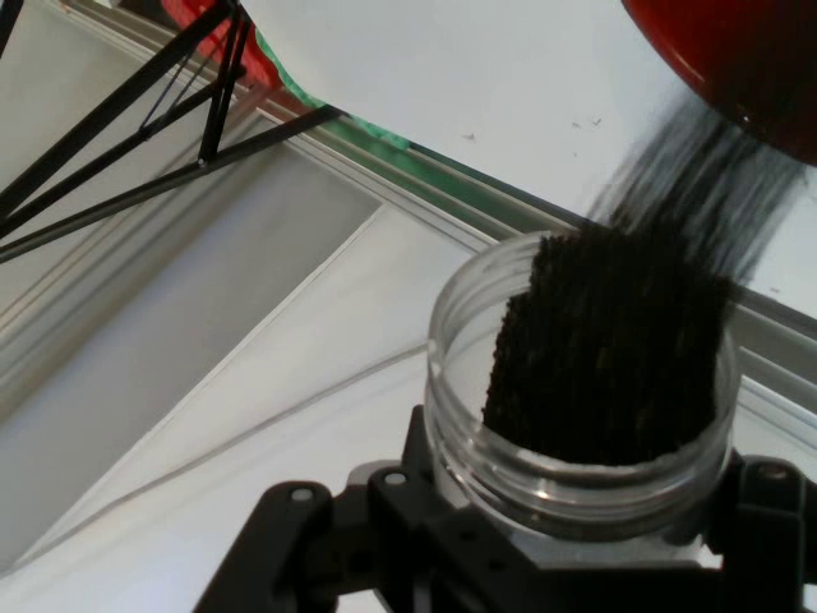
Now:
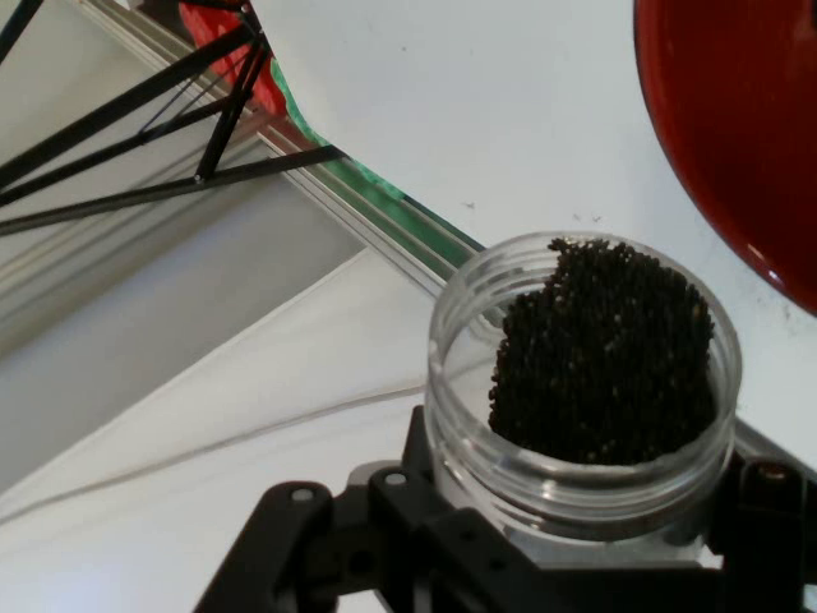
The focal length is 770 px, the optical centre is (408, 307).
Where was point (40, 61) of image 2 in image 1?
[36, 77]
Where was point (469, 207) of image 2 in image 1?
[469, 139]
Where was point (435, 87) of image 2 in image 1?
[413, 21]
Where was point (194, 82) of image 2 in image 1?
[184, 67]
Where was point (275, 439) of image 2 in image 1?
[322, 405]
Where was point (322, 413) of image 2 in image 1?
[364, 372]
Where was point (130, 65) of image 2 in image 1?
[121, 62]
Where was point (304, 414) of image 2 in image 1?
[347, 376]
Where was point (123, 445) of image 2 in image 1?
[179, 433]
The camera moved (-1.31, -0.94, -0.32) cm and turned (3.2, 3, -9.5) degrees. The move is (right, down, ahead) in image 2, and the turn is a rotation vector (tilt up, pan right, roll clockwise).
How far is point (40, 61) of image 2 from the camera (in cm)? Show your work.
Match in image 1: (36, 77)
Lens distortion: small
Without the rotation = (36, 77) rotated by (-3.2, -3, 9.5) degrees = (33, 56)
Disparity in x = 33 - 40 = -7 px, too small to triangulate
Estimated depth ≈ 155.9 cm
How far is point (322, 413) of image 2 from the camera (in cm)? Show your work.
Match in image 1: (364, 372)
Lens distortion: small
Without the rotation = (364, 372) rotated by (-3.2, -3, 9.5) degrees = (309, 404)
Disparity in x = 309 - 322 = -13 px
Pixels from centre = 309 - 408 = -99 px
Depth = (focal length * move right - pixels from centre * move ahead) / disparity = (770 * (-1.31) - (-99) * (-0.32)) / (-13) = (-1008.7 - 31.68) / (-13) = -1040.38 / (-13) = 80.0 cm
